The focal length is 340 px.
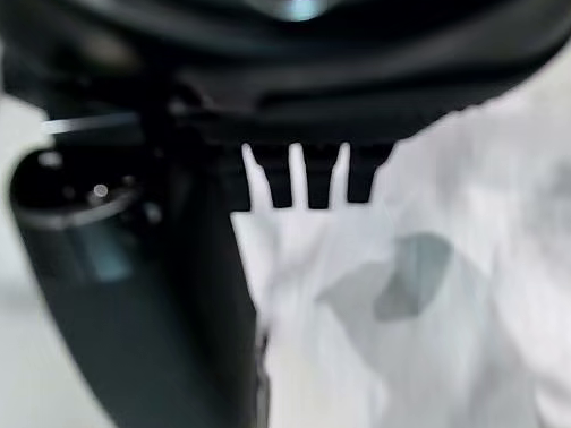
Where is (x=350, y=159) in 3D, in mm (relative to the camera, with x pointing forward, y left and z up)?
(106, -20, 17)

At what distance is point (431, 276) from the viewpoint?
0.228 meters

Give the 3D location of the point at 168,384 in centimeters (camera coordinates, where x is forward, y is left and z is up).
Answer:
(8.3, 2.8, -4.1)

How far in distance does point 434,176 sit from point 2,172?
0.404 meters

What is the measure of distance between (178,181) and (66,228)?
2.1cm

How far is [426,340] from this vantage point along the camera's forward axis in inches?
8.09

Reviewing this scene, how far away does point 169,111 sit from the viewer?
0.222ft

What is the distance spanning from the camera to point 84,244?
0.067 meters

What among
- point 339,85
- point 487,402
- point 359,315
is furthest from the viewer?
point 359,315

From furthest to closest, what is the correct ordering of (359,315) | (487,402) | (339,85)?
(359,315), (487,402), (339,85)

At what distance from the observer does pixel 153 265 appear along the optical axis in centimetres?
7.0

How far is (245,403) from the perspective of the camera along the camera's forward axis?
0.305 ft

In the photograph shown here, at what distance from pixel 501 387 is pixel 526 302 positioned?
48 millimetres

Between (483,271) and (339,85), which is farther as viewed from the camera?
(483,271)

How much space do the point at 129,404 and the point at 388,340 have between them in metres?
0.176

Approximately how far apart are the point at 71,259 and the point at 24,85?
33mm

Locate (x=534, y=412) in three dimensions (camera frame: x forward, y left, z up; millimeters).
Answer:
(158, -122, -98)

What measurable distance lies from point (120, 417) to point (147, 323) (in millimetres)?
33

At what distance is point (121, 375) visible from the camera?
0.082 meters

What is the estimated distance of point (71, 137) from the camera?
0.069m

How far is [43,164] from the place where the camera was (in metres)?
0.073

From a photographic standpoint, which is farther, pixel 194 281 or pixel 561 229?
pixel 561 229

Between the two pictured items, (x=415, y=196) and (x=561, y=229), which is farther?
(x=415, y=196)
